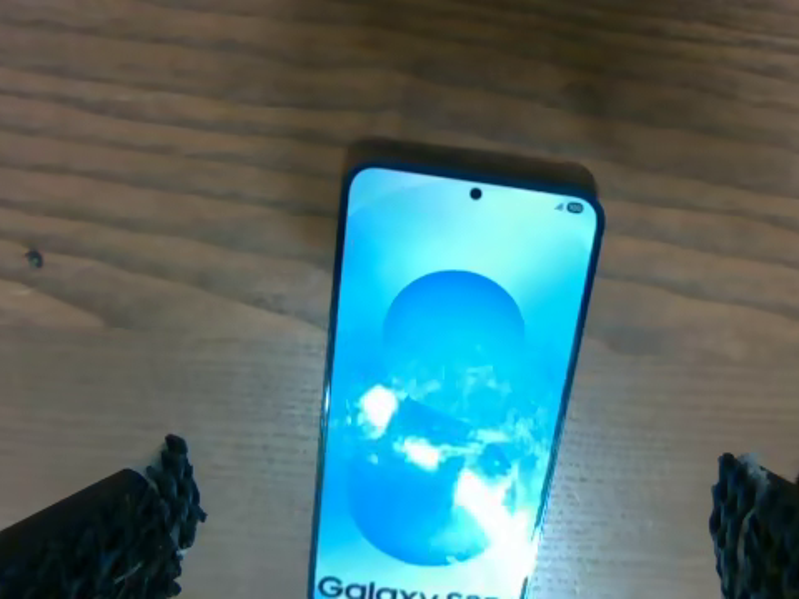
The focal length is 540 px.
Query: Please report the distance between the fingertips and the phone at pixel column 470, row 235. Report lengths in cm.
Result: Looks like 7.9 centimeters.
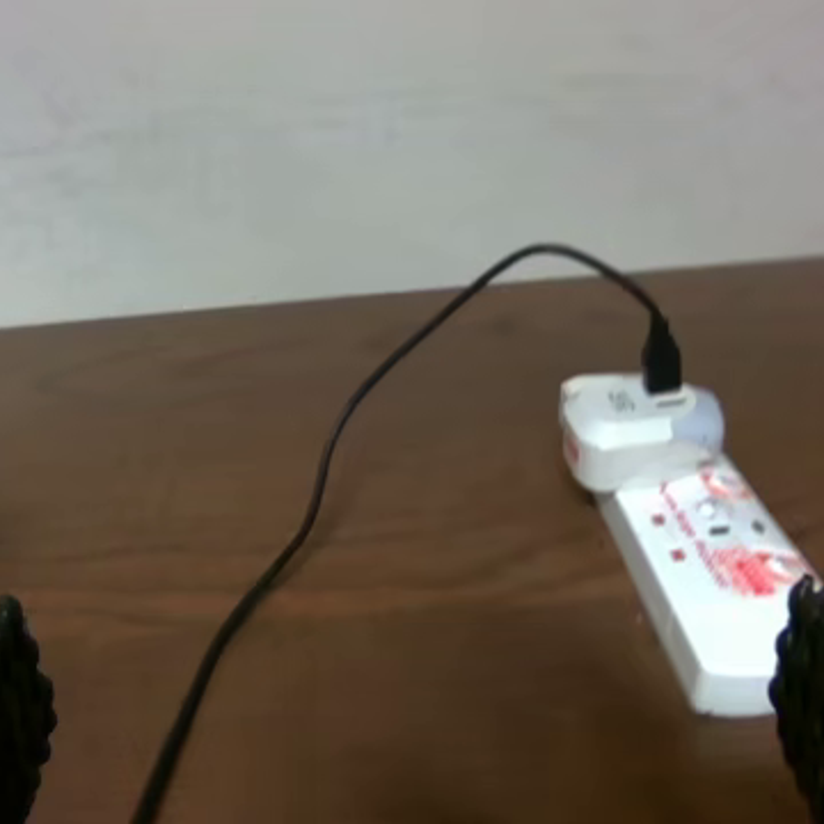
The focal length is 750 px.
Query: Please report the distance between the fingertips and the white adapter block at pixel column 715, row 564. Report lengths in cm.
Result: Looks like 23.9 centimeters.
